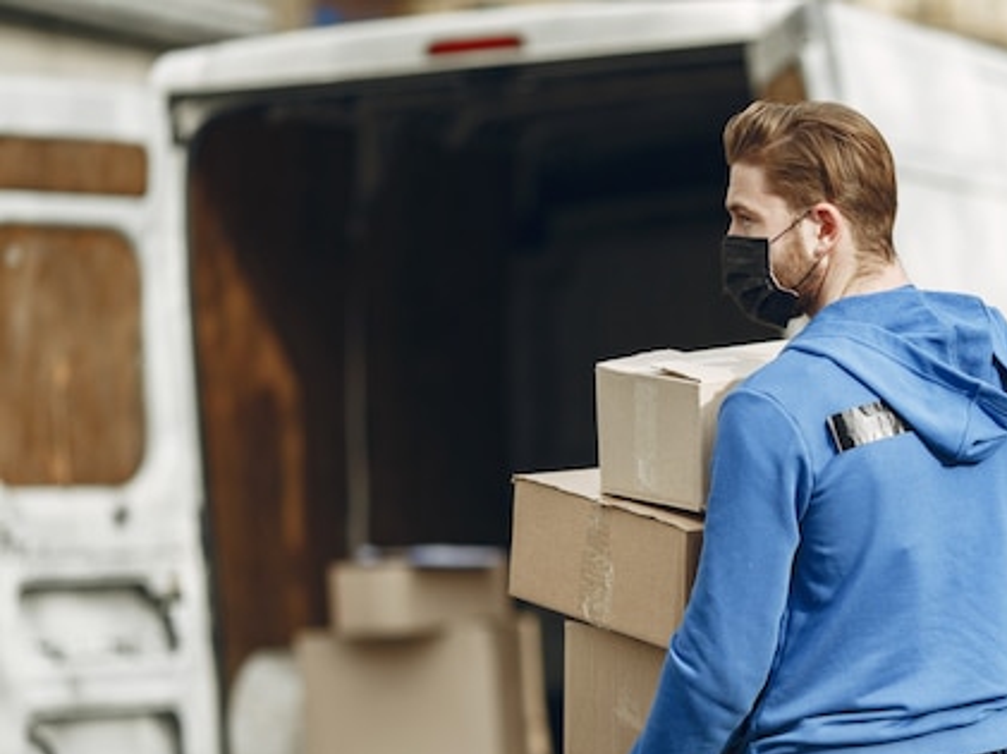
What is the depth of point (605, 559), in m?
5.278
